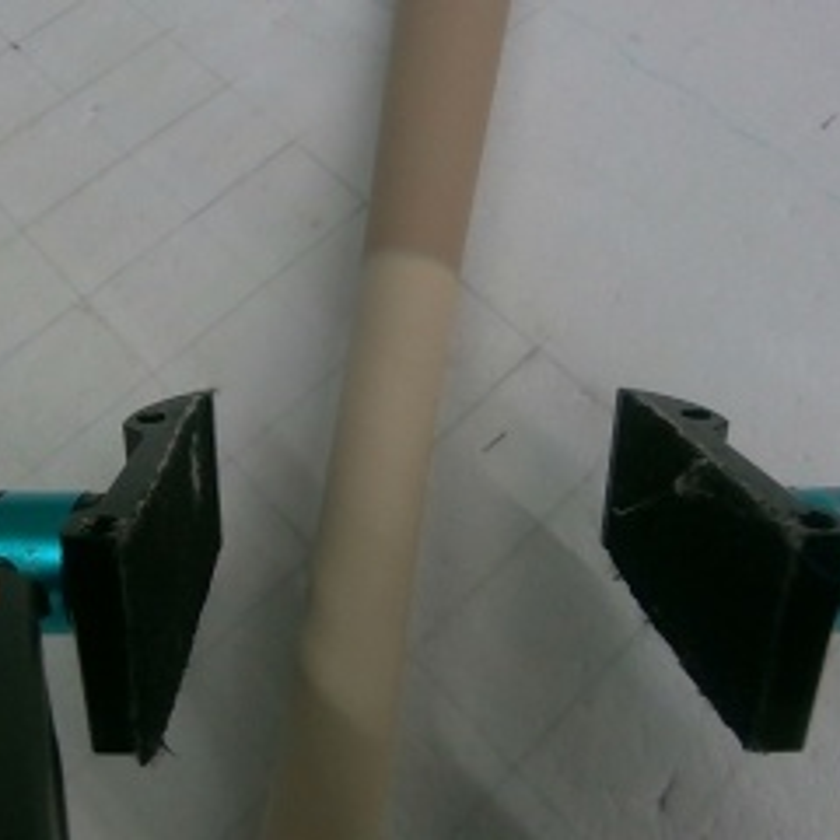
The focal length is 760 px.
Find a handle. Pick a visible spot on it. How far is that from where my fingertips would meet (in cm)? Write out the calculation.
Where the fingertips would meet: pixel (395, 463), depth ≈ 11.2 cm
Handle: pixel (407, 264), depth ≈ 12.0 cm
Ahead = object depth − fingertip depth = 12.0 − 11.2 = 0.8 cm
Right of the fingertips ≈ 0.3 cm
Down from the fingertips ≈ -3.1 cm
Distance = √(ahead² + right² + down²) = √(0.8² + 0.3² + (-3.1)²) = 3.2 cm
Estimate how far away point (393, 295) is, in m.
0.12
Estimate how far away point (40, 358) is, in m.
0.12
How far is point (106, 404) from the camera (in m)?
0.12
